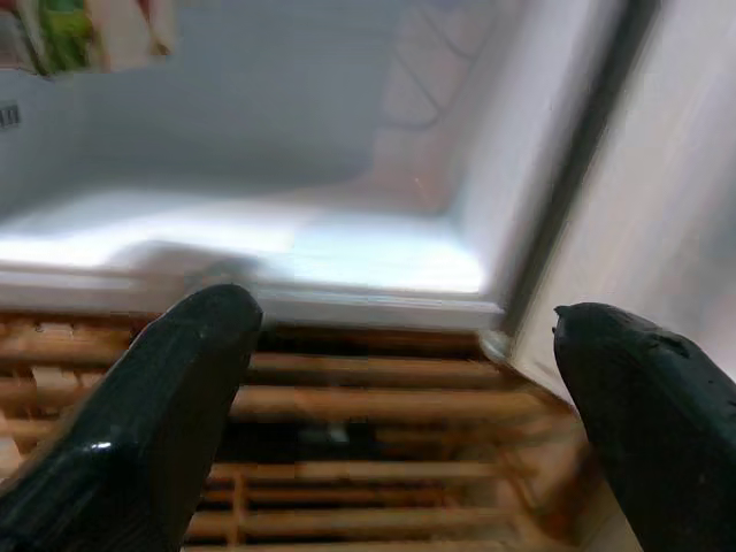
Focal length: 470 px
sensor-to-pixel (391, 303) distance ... 13.0 in.
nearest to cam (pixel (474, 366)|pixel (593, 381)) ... Pixel (593, 381).
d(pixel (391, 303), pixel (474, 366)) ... 3.0 in.
